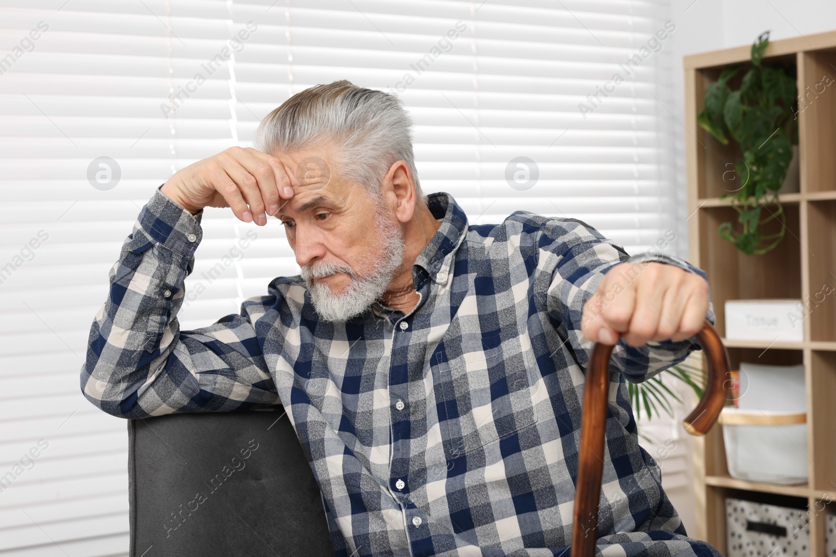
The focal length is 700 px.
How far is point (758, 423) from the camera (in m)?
2.068
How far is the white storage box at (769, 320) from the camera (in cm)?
206.2
